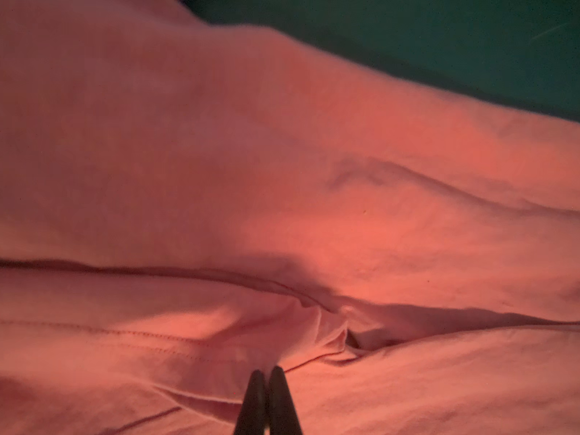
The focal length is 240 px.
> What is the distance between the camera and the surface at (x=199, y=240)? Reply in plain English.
The surface at (x=199, y=240) has a depth from the camera of 11.9 centimeters.
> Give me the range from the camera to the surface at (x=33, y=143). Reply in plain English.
Seen from the camera, the surface at (x=33, y=143) lies at a depth of 9.6 centimeters.
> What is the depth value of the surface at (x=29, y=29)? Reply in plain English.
Along the camera's viewing axis, the surface at (x=29, y=29) is 9.0 centimeters out.
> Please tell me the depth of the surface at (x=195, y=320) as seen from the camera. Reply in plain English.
The z-distance from the camera to the surface at (x=195, y=320) is 11.7 centimeters.
